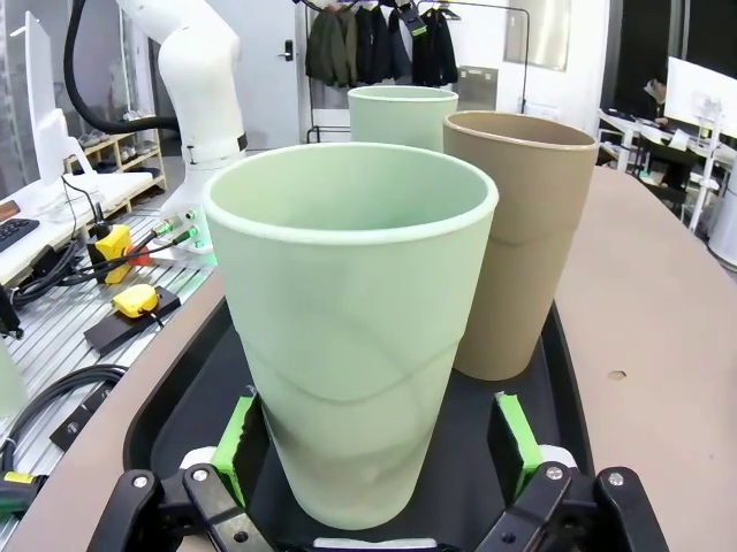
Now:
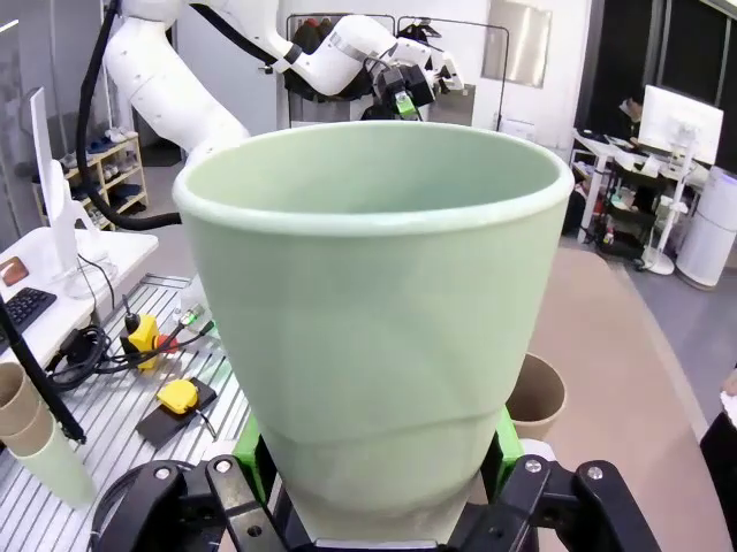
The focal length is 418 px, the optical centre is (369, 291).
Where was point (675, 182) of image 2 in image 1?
[704, 159]
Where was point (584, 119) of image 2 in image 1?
[609, 100]
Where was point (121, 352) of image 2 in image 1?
[89, 264]
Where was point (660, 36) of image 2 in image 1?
[681, 19]
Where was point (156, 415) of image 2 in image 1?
[108, 321]
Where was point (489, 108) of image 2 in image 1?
[513, 93]
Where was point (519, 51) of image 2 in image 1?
[541, 34]
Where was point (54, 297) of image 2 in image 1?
[37, 223]
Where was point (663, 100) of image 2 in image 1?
[688, 74]
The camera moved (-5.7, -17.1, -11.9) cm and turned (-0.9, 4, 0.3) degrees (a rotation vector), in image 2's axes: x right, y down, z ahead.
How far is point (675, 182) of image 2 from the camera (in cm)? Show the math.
Match in image 1: (704, 159)
Lens distortion: too large to triangulate
Estimated depth ~ 229.1 cm
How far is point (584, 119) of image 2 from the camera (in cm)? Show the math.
Match in image 1: (609, 100)
Lens distortion: too large to triangulate
Estimated depth ~ 357.9 cm
